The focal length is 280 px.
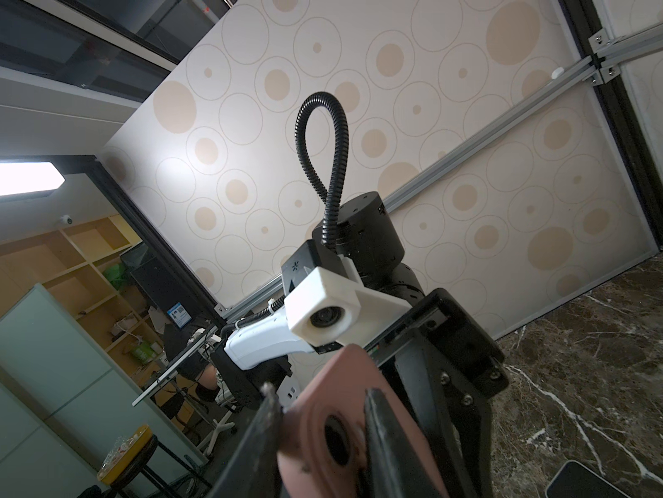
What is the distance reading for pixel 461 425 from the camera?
164mm

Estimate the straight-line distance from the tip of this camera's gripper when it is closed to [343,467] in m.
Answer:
0.017

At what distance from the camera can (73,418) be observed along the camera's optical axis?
223.6 cm

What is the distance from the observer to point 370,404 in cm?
8.7

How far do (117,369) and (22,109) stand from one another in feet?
5.924

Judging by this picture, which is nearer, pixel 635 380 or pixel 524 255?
pixel 635 380

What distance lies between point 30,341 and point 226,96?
2.689m

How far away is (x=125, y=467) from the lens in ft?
5.718

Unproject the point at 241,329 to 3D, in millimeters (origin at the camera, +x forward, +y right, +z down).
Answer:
(426, -139, 115)

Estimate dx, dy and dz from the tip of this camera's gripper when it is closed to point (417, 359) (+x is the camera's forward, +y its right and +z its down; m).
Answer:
(0.066, 0.052, 0.010)

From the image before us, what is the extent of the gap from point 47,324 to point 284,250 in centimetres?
242.4

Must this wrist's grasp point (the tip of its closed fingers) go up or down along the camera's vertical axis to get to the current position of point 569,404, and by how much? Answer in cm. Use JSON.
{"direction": "down", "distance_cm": 20.9}

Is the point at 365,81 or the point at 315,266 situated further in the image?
the point at 365,81

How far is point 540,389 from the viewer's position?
0.554 meters

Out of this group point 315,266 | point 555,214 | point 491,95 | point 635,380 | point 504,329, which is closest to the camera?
point 315,266

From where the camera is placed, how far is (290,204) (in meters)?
0.692

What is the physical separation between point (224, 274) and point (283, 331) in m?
0.461

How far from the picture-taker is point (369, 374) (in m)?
0.127

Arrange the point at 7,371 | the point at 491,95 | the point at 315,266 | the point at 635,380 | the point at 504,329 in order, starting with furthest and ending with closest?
the point at 7,371 > the point at 504,329 > the point at 491,95 > the point at 635,380 > the point at 315,266

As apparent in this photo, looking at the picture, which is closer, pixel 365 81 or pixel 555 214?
pixel 365 81

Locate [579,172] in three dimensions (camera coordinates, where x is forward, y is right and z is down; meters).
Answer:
(0.644, 0.564, -0.162)

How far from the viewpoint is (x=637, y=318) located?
21.60 inches

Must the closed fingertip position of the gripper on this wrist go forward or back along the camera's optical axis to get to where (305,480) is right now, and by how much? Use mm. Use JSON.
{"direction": "back", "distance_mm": 17}

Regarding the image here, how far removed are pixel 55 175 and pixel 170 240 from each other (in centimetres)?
25.4

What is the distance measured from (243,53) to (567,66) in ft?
2.256

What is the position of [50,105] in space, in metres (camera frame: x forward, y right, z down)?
(1.907, -1.979, -0.944)

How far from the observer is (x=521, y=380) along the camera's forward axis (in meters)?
0.590
